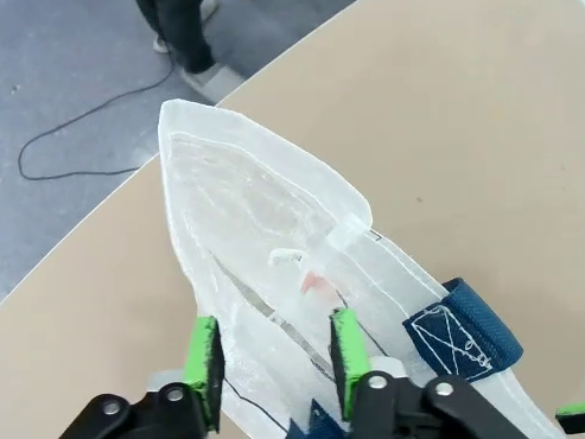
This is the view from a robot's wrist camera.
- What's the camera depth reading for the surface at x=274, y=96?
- 43 centimeters.
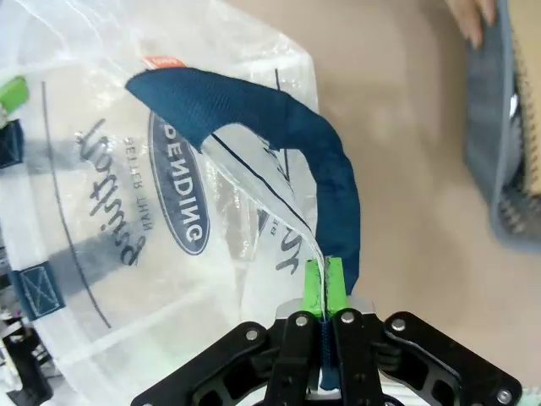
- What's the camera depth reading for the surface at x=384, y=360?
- 9 centimeters.
